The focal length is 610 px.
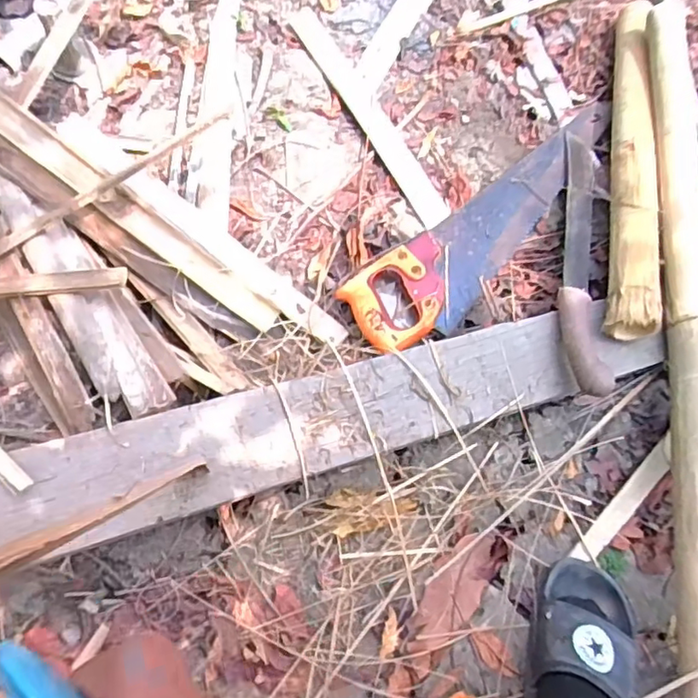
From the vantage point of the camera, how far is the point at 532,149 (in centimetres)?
89.2

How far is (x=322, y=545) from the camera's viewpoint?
668 millimetres

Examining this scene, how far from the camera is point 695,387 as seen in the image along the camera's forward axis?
0.68 metres

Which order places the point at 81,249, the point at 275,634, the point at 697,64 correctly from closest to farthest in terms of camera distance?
the point at 275,634 → the point at 81,249 → the point at 697,64

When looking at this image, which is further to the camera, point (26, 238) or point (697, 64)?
point (697, 64)

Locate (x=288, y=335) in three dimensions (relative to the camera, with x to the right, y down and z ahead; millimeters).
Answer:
(-73, -16, 741)

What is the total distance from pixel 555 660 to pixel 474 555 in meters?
0.13

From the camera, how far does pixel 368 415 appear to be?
63.5 cm

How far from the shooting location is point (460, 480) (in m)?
0.70

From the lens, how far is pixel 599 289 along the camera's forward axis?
75.1 centimetres

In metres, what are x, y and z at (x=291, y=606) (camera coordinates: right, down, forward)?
(-0.062, 0.276, 0.652)

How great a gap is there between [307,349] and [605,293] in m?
0.37

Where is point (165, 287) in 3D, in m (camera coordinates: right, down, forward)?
(-0.218, -0.073, 0.721)

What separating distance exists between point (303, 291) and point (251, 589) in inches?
14.37

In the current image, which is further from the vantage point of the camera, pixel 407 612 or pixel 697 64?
pixel 697 64

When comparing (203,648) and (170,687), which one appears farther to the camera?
(203,648)

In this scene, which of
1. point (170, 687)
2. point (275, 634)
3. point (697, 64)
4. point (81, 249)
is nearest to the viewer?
point (170, 687)

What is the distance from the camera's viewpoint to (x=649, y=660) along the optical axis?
64.8 cm

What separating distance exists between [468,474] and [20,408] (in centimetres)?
51.5

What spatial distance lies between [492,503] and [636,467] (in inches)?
7.16

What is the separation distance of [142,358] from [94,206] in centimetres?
21.3

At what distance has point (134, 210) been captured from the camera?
73.4 cm

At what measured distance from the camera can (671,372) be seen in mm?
697
